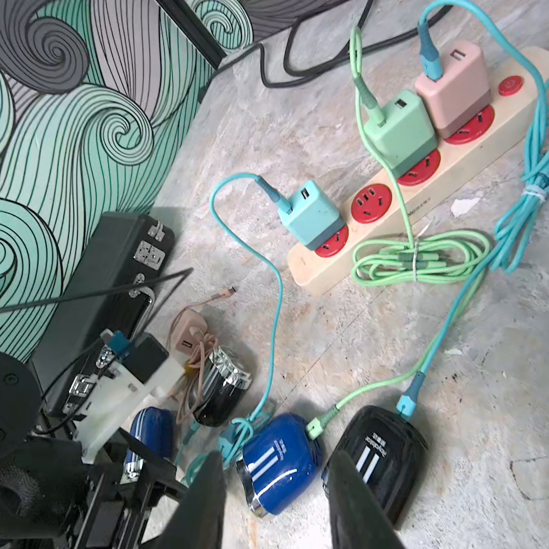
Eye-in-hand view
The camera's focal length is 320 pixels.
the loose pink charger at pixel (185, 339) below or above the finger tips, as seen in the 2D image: Above.
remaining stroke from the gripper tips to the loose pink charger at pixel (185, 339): 25 cm.
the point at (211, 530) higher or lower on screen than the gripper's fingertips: Lower.
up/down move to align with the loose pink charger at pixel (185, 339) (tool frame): 14 cm down.
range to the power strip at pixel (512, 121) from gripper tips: 28 cm.
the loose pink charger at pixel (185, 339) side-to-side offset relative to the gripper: 10 cm to the left.
